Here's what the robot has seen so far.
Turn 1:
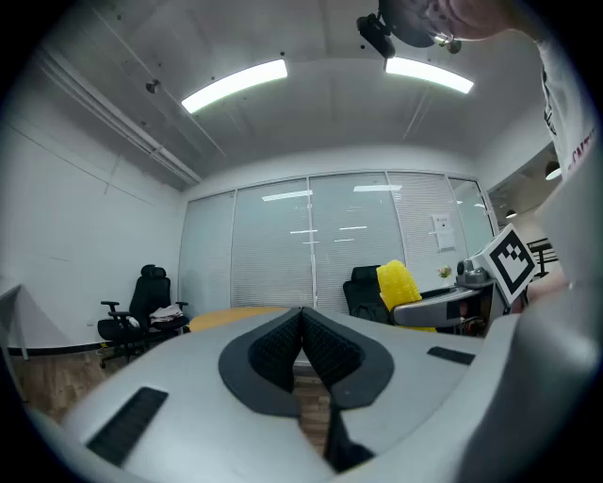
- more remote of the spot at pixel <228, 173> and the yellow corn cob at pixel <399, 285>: spot at pixel <228, 173>
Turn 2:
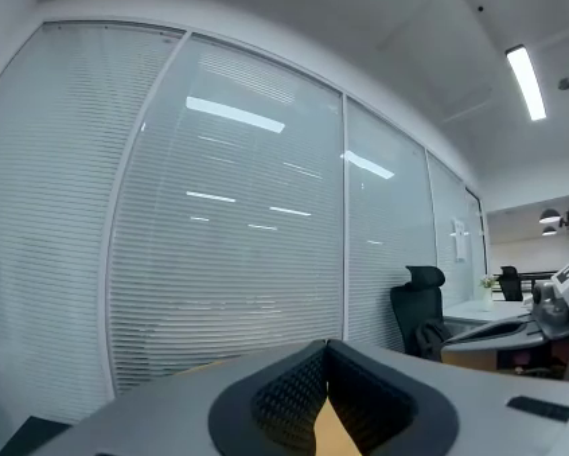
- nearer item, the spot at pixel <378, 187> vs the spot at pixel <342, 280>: spot at pixel <342, 280>
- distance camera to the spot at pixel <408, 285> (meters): 1.04
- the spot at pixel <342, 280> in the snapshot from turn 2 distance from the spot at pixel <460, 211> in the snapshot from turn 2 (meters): 2.06
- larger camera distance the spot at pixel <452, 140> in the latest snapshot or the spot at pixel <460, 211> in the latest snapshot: spot at pixel <452, 140> in the latest snapshot
